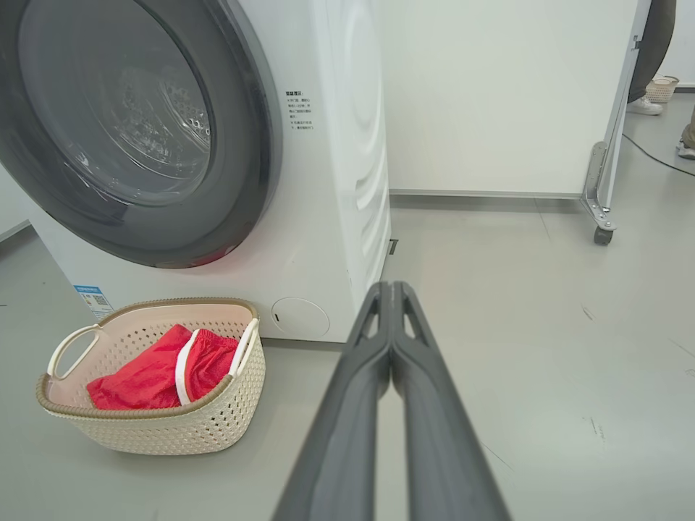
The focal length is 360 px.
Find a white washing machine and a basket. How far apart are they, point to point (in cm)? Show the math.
White washing machine: pixel (178, 114), depth ≈ 47.1 cm
Basket: pixel (198, 428), depth ≈ 46.3 cm
Offset in the image plane ≈ 41.7 cm
Depth offset = 47.1 − 46.3 = 0.8 cm
Distance = √(offset in the image plane² + depth offset²) = √(41.7² + 0.8²) = 41.7 cm
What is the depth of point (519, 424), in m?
0.53
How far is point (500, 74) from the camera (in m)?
0.84
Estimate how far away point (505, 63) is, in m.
0.82
